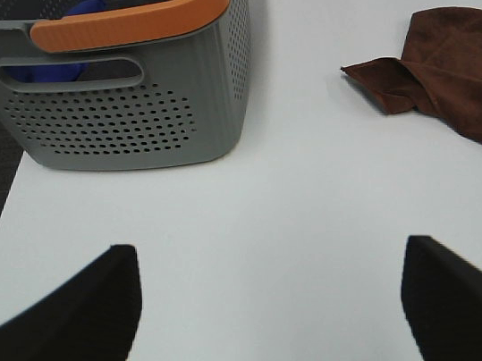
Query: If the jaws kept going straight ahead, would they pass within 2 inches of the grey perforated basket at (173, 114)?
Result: no
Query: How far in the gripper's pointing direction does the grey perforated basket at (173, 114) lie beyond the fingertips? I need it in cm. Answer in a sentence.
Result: The grey perforated basket at (173, 114) lies ahead of the gripper tips, along the gripper axis, by 29.7 centimeters.
